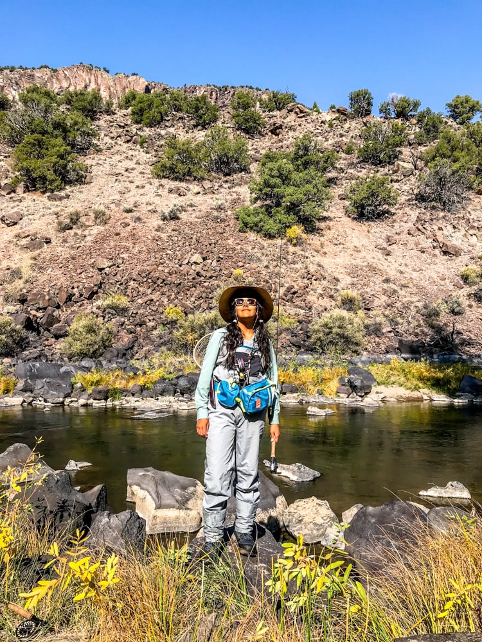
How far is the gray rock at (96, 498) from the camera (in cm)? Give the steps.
Edge pixels: (93, 487), (105, 510)
Physical size ≈ 28.1 cm
Size in the image = √((105 - 93)² + (510 - 487)²) = 26 px
Focal length ≈ 420 px
Distance from the camera = focal length · physical size / size in the image = 420 · 28.1 / 26 = 453.9 cm
